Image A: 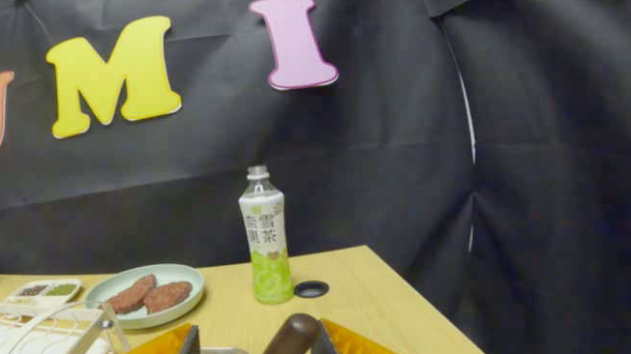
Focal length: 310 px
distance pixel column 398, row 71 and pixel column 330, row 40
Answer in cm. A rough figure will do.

19 cm

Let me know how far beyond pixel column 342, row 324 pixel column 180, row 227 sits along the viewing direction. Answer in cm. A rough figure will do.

33 cm

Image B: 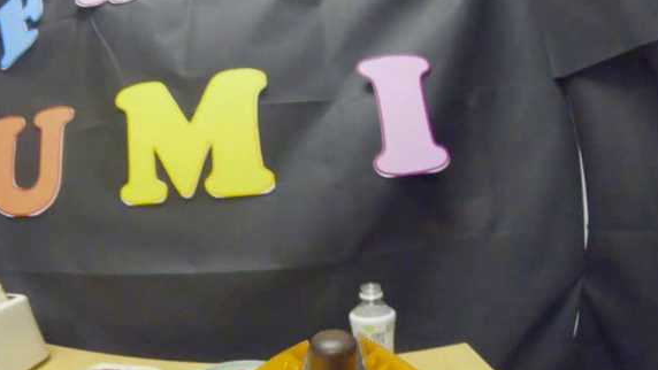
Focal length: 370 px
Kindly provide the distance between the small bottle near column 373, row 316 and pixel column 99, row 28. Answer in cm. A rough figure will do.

100 cm

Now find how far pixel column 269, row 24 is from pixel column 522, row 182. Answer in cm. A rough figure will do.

74 cm

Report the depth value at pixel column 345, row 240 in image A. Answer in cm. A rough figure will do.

76 cm

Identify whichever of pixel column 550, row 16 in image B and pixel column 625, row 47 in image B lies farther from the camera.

pixel column 550, row 16 in image B

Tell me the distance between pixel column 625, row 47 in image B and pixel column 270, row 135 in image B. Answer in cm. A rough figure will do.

80 cm

